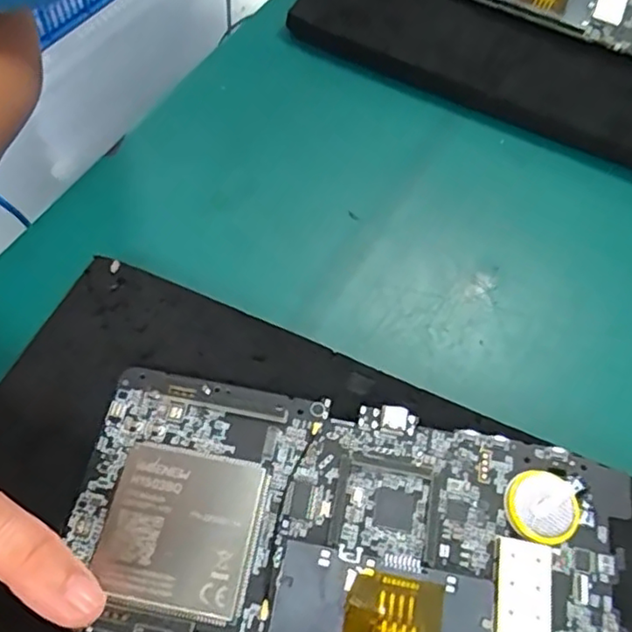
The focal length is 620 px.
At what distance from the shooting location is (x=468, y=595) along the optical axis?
0.169 m

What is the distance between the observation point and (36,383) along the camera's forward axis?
7.76 inches

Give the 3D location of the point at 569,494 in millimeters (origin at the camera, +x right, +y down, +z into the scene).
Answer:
(74, 51, 183)

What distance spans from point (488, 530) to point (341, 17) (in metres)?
0.240

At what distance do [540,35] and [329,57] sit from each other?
0.353ft

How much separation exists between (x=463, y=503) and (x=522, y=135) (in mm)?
186

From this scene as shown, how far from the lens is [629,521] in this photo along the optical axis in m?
0.183

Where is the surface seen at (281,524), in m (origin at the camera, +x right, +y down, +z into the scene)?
(-0.010, 0.059, 0.179)

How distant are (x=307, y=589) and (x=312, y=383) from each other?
6.0cm

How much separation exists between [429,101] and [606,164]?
0.291 ft

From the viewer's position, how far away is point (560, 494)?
18.3cm

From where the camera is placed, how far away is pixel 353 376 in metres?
0.207

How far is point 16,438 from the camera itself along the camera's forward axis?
0.188 m

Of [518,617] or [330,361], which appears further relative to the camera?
[330,361]

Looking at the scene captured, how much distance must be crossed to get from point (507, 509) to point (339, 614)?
0.184 ft

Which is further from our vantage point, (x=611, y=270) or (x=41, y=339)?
(x=611, y=270)

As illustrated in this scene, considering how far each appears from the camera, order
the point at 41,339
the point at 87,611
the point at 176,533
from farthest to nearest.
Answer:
1. the point at 41,339
2. the point at 176,533
3. the point at 87,611

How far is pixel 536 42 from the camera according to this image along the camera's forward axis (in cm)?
30.2

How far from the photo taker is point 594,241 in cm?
29.2

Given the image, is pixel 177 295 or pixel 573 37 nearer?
pixel 177 295

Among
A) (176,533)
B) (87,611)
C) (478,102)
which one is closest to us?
(87,611)

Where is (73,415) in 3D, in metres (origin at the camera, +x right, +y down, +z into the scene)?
(-0.075, 0.030, 0.194)

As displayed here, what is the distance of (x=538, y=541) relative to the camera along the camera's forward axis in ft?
0.578
